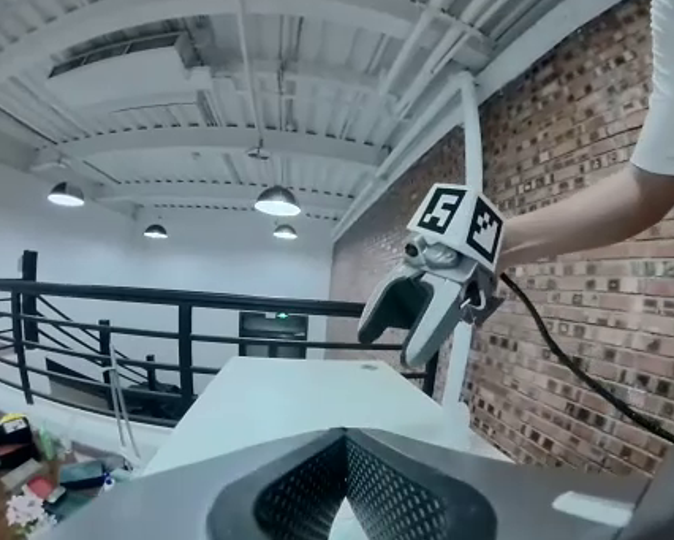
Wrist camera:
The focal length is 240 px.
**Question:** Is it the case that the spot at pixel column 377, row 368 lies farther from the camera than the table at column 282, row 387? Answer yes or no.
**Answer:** Yes.

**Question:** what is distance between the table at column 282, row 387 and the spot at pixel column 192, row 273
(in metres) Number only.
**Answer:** 6.09

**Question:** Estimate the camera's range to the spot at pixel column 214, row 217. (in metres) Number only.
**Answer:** 5.77

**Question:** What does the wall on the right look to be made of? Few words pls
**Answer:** Brick, in mixed browns

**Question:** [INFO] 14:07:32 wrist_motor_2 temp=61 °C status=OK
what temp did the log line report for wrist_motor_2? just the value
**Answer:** 61 °C

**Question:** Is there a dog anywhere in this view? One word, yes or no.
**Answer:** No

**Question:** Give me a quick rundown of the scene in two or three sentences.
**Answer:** It's an indoor space with a pale table in front of the camera's gripper and a black railing behind it. On the right, a person's arm reaches in with a second gripper carrying a cube of black-and-white markers. Dome lamps hang from the ceiling, and a pile of assorted items sits at the lower left.

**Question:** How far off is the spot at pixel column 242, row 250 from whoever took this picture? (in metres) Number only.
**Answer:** 5.85

